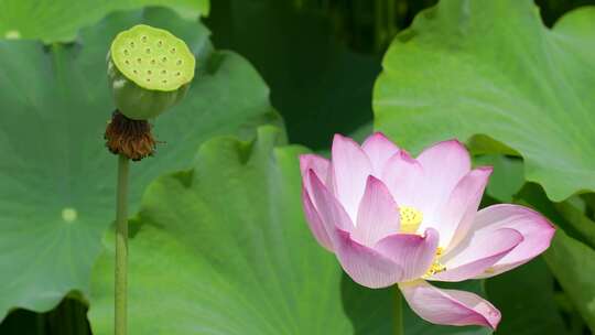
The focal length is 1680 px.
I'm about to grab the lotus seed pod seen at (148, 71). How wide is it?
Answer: 0.3 ft
